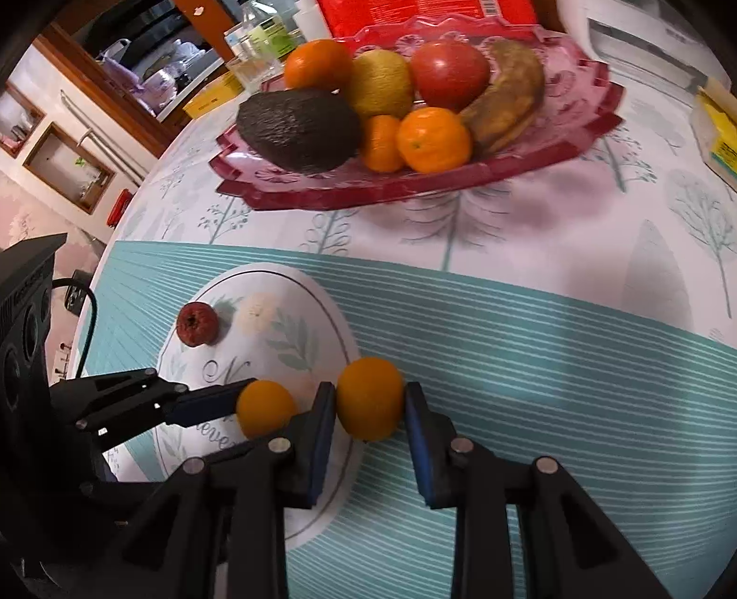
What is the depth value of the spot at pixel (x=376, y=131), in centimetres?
Approx. 15.0 centimetres.
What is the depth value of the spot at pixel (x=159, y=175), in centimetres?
Approx. 41.5 centimetres.
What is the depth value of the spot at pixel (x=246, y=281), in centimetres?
Approx. 19.5 centimetres.
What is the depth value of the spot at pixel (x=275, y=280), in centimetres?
Approx. 18.5 centimetres.
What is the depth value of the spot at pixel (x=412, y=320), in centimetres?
Approx. 14.3 centimetres.
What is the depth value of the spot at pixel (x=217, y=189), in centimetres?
Approx. 13.0 centimetres.
